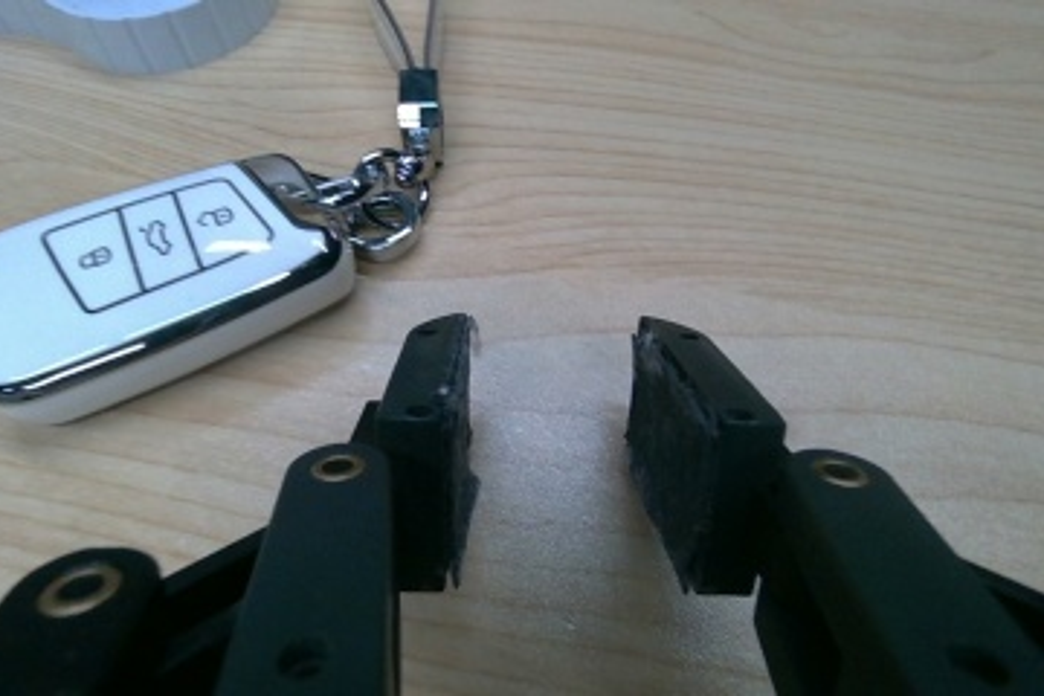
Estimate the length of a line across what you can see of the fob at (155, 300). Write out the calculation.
True size ≈ 3.7 cm
Endpoints: (120, 194), (181, 376)
Size in pixels = sqrt((181 - 120)^2 + (376 - 194)^2) = 192 px
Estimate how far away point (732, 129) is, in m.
0.153
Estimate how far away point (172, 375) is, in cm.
11.4
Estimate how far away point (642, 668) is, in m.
0.094
